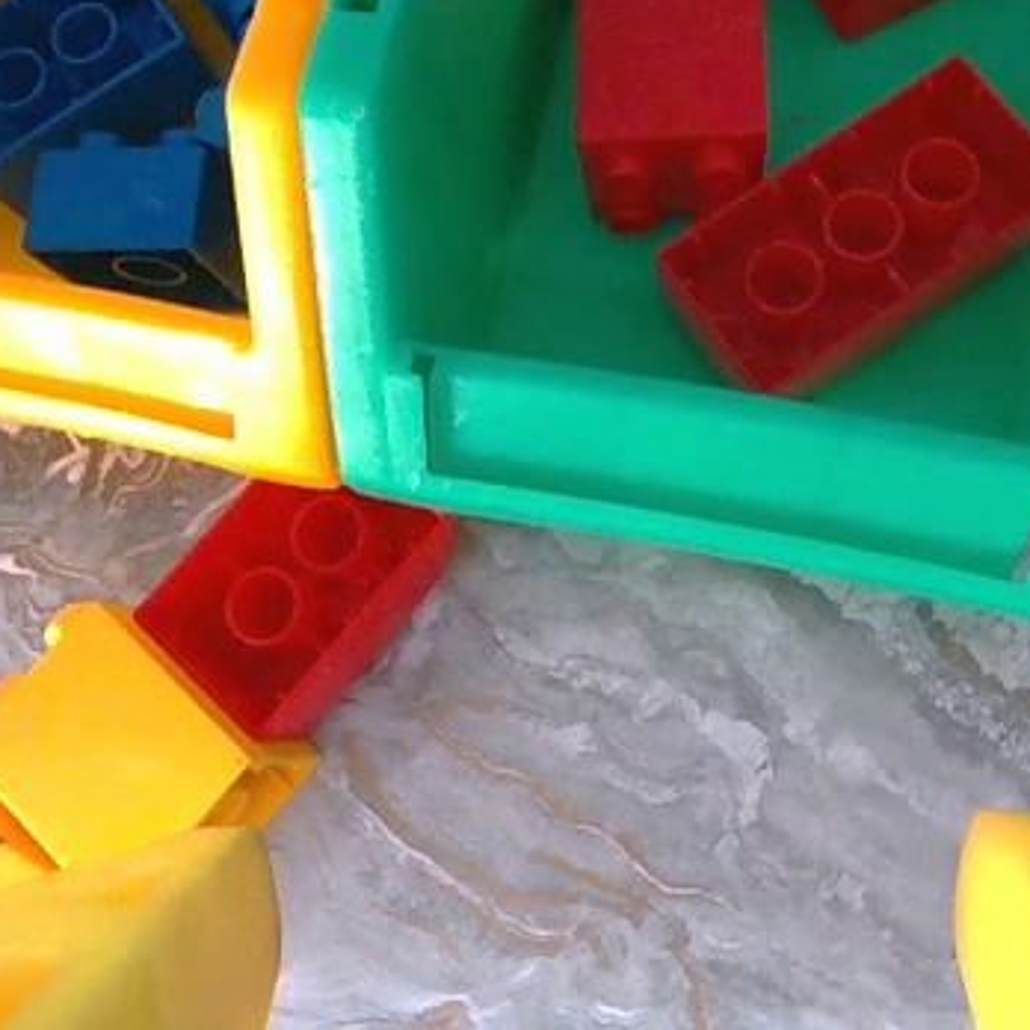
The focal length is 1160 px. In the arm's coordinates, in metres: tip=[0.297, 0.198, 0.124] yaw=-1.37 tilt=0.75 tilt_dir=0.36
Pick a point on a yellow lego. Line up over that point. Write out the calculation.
Yellow lego: at (108, 738)
Going straight down, the gripper lands at: (710, 833)
Error right in the image ≈ -0.091 m
Error up in the image ≈ 0.015 m
Image right, in the arm's axes = (cos(yaw), sin(yaw)) = (cos(-1.37), sin(-1.37)) = (0.199, -0.980)
Image up, in the arm's axes = (-sin(yaw), cos(yaw)) = (0.980, 0.199)
Move = error right × image right + error up × image up = -0.091 × (0.199, -0.980) + 0.015 × (0.980, 0.199) = (-0.003, 0.092) m
Target = tip + move = (0.297, 0.198) + (-0.003, 0.092) = (0.294, 0.290) m
Length of the move = √((-0.003)² + 0.092²) = 0.092 m
Lined up to begin with (within 0.02 m)? 0.092 ≥ 0.02, so no
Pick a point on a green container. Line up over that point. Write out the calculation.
Green container: at (839, 483)
Going straight down, the gripper lands at: (710, 833)
Error right in the image ≈ 0.023 m
Error up in the image ≈ 0.048 m
Image right, in the arm's axes = (cos(yaw), sin(yaw)) = (cos(-1.37), sin(-1.37)) = (0.199, -0.980)
Image up, in the arm's axes = (-sin(yaw), cos(yaw)) = (0.980, 0.199)
Move = error right × image right + error up × image up = 0.023 × (0.199, -0.980) + 0.048 × (0.980, 0.199) = (0.052, -0.013) m
Target = tip + move = (0.297, 0.198) + (0.052, -0.013) = (0.349, 0.185) m
Length of the move = √(0.052² + (-0.013)²) = 0.054 m
Lined up to begin with (within 0.02 m)? 0.054 ≥ 0.02, so no
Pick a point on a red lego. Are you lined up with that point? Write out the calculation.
Red lego: at (291, 593)
Going straight down, the gripper lands at: (710, 833)
Error right in the image ≈ -0.067 m
Error up in the image ≈ 0.039 m
Image right, in the arm's axes = (cos(yaw), sin(yaw)) = (cos(-1.37), sin(-1.37)) = (0.199, -0.980)
Image up, in the arm's axes = (-sin(yaw), cos(yaw)) = (0.980, 0.199)
Move = error right × image right + error up × image up = -0.067 × (0.199, -0.980) + 0.039 × (0.980, 0.199) = (0.025, 0.073) m
Target = tip + move = (0.297, 0.198) + (0.025, 0.073) = (0.322, 0.271) m
Length of the move = √(0.025² + 0.073²) = 0.077 m
Lined up (within 0.02 m)? 0.077 ≥ 0.02, so no
